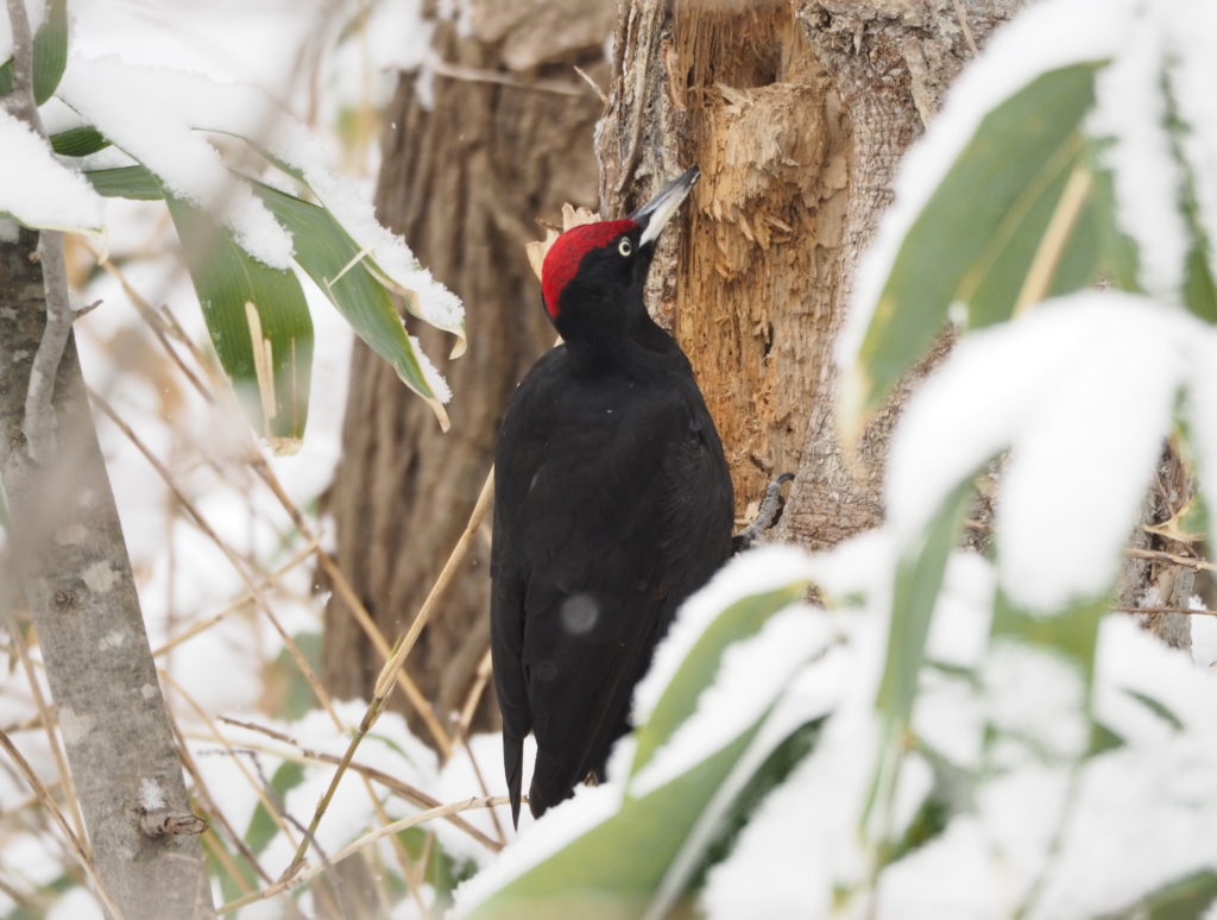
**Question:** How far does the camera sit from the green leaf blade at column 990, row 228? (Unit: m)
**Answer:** The depth is 0.878 m.

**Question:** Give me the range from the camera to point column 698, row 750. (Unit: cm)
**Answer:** 92.4 cm.

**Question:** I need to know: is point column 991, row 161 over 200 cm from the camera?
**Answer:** Nope

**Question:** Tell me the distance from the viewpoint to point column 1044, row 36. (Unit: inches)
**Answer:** It's 34.3 in away.

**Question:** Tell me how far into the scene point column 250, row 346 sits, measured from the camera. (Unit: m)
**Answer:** About 1.302 m.

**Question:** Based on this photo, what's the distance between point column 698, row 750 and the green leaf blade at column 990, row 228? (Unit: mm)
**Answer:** 267 mm or so.

